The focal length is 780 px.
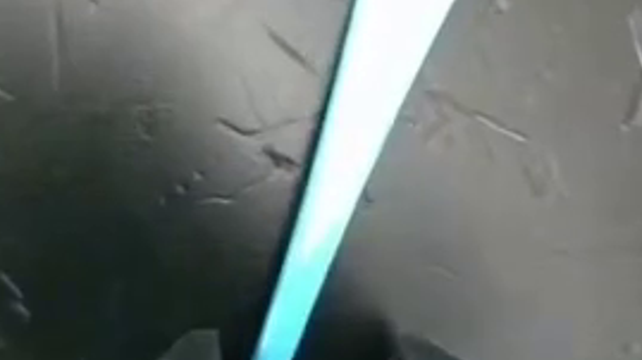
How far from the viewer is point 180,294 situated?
3.97 inches

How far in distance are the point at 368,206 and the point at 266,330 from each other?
0.071ft

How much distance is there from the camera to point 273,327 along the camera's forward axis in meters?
0.103

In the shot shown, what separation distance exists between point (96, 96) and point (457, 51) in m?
0.048

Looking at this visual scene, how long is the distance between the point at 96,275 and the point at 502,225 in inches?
2.23

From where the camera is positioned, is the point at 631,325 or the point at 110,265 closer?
the point at 110,265

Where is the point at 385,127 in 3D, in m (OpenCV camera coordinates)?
(0.008, -0.007, 0.106)

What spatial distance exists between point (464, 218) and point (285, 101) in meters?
0.030

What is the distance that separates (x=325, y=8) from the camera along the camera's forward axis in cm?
10.3

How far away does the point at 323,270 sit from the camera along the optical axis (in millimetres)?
105

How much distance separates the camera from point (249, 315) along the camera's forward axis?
0.341 feet

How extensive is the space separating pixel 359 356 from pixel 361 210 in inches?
0.81

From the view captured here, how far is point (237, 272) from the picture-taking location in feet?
0.337

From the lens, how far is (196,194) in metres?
0.100

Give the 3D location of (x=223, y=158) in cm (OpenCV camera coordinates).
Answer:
(-1.3, -0.3, 10.1)

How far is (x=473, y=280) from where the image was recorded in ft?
0.370

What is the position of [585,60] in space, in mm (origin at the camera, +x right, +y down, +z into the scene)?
(36, -16, 114)

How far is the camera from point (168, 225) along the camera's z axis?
10.0 centimetres
